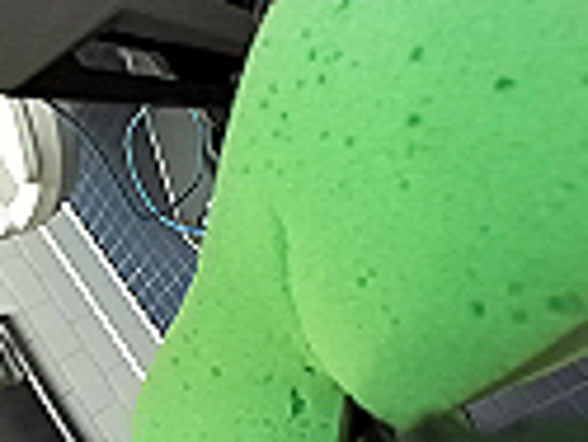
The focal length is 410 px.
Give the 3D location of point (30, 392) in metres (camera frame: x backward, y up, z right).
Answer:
(-0.916, -0.381, -0.584)

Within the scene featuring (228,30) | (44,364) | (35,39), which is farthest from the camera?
(44,364)

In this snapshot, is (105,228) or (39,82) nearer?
(39,82)

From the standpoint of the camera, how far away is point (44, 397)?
2.994 ft

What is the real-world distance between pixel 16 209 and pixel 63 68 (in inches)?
21.54

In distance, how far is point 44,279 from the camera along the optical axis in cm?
108.0

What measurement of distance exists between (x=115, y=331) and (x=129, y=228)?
271mm

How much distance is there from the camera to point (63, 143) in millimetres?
637

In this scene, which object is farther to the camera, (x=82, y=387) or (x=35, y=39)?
(x=82, y=387)

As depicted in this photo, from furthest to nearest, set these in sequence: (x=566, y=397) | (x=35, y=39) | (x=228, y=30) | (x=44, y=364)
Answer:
(x=44, y=364) > (x=566, y=397) > (x=228, y=30) > (x=35, y=39)

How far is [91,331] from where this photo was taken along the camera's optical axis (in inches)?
41.30

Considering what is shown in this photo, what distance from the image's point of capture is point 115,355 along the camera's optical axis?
1.04m

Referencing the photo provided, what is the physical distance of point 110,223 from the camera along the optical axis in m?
1.13

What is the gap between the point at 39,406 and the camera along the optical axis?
90.6 cm

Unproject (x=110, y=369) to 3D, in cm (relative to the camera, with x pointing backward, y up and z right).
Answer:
(-101.4, -36.5, -45.0)

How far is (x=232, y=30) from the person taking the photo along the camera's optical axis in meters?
0.28

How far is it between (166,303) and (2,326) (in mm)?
363

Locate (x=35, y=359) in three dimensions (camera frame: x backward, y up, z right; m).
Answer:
(-0.950, -0.319, -0.594)

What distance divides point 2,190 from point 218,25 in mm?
656

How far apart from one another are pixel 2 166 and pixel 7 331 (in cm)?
41.0

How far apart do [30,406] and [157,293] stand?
1.173 feet

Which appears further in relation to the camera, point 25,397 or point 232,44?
point 25,397

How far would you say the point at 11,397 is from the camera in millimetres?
893
